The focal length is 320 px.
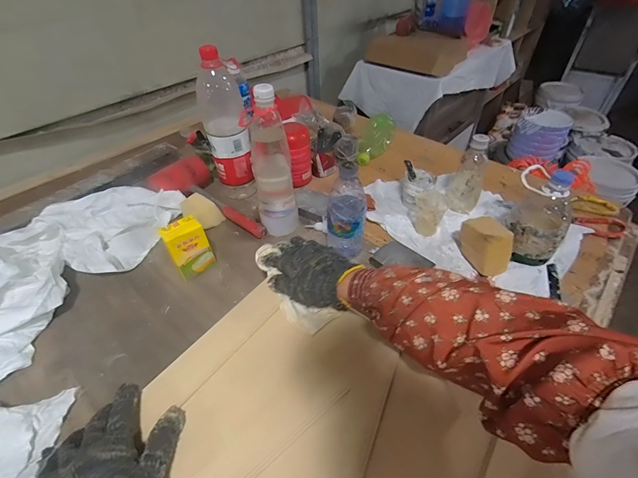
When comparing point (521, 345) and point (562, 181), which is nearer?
point (521, 345)

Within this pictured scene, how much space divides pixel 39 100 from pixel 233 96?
1.937 ft

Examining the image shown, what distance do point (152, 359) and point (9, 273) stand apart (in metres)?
0.244

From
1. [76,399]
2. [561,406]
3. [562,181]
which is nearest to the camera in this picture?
[561,406]

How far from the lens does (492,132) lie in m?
2.312

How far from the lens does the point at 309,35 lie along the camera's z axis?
4.162 feet

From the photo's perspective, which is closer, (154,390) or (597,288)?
(154,390)

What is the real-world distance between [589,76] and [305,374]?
8.943ft

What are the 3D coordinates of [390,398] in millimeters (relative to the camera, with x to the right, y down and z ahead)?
(79, 178, 354)

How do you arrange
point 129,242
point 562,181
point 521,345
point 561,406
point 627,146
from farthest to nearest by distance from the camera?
point 627,146
point 129,242
point 562,181
point 521,345
point 561,406

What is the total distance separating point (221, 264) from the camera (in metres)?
0.613

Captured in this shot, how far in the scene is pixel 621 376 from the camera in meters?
0.208

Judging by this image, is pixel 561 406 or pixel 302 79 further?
pixel 302 79

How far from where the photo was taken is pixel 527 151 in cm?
161.5

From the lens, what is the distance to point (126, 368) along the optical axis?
0.483 m

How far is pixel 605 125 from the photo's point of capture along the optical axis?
1.831 metres

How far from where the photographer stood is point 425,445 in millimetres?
325

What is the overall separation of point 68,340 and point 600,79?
3.004 m

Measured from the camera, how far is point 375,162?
2.818 feet

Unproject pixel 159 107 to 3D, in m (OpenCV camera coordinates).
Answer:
(-0.508, -0.419, 1.017)

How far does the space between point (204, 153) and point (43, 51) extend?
47.6 centimetres

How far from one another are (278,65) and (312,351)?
3.940ft

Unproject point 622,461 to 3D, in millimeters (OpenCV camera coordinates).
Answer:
(168, 123, 177)
